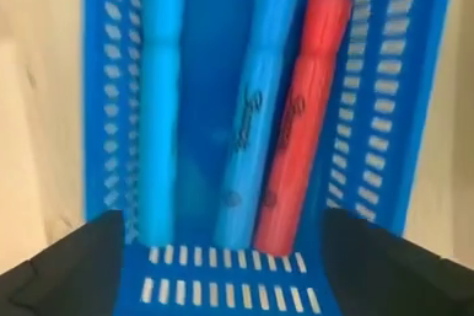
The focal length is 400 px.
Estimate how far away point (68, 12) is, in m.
0.18
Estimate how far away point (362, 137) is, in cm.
16.0
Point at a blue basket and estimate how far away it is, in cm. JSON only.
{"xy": [270, 308], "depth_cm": 16.4}
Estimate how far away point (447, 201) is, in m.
0.20
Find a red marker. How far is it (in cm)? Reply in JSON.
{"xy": [301, 112], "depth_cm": 17.1}
